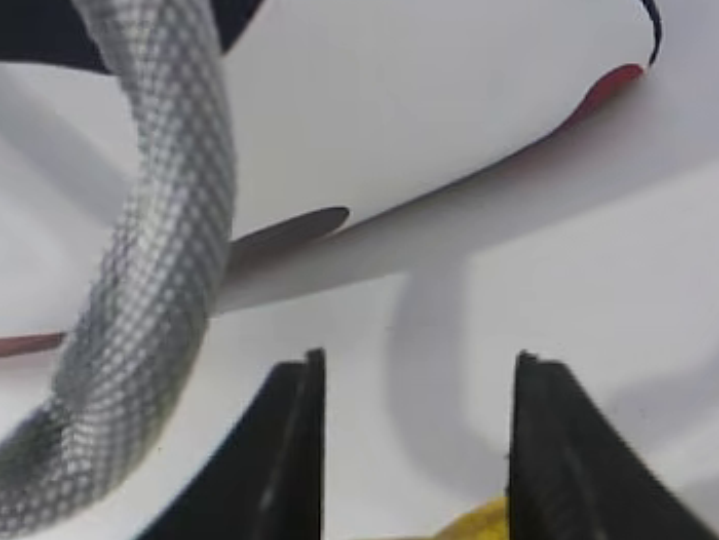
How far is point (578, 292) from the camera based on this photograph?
228 millimetres

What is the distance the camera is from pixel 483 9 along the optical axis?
0.697ft

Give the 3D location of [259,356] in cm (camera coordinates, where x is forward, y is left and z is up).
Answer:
(25.8, 2.5, -2.2)

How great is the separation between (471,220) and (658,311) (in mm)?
58

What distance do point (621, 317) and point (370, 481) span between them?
0.214 ft

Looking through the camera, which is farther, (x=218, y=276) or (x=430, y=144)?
(x=430, y=144)

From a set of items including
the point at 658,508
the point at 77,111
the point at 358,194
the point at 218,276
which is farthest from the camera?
the point at 358,194

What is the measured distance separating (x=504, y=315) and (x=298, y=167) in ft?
0.193

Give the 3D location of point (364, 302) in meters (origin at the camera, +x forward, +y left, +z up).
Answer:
(0.253, -0.001, -0.008)

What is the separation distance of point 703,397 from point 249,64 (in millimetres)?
110

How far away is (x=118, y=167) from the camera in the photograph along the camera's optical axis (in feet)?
0.678

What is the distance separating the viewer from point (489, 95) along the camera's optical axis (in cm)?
23.0

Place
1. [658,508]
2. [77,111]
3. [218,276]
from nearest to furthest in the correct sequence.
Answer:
[658,508]
[218,276]
[77,111]

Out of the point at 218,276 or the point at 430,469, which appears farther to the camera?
the point at 430,469

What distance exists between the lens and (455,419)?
8.70 inches

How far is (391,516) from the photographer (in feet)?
0.700

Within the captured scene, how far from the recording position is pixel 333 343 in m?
0.250

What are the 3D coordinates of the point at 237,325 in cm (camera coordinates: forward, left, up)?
(26.8, 3.2, -1.4)

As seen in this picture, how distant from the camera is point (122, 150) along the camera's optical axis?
0.664 ft

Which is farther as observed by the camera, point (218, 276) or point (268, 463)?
point (218, 276)

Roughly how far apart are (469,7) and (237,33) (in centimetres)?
5.7

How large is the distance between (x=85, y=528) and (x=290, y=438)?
16.5 cm

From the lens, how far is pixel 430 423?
0.732 feet
